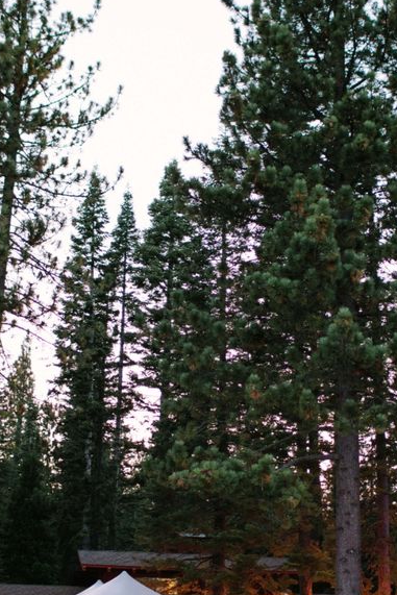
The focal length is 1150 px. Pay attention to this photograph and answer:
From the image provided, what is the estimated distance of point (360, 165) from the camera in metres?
24.5

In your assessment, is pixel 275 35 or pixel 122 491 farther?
pixel 122 491

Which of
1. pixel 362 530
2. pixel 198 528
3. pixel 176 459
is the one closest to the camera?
pixel 176 459

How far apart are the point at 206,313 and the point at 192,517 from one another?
10.9m

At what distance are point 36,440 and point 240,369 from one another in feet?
159

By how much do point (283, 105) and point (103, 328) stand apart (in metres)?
6.39

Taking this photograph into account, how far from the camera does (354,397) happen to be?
950 inches

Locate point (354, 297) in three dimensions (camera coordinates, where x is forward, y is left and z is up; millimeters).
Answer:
(23699, -3228, -1)

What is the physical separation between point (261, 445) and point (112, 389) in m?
27.4

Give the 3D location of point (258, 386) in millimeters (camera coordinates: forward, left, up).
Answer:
(22889, -1206, -1768)

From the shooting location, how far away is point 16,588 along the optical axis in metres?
39.8

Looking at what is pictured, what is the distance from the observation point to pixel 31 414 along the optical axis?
235 ft

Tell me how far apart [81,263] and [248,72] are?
572 centimetres

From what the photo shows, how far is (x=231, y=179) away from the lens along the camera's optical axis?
25.1 metres

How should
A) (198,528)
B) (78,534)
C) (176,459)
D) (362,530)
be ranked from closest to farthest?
(176,459)
(198,528)
(362,530)
(78,534)

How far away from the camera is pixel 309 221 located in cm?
2179

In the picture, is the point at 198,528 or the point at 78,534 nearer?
the point at 198,528

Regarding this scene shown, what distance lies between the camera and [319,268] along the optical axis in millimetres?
22637

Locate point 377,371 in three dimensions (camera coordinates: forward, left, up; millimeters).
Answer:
(23373, -3661, -1511)

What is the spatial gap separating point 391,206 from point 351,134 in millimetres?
2183

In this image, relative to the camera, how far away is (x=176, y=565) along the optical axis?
1354 inches

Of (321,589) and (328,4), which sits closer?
(328,4)

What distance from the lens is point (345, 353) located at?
2233cm
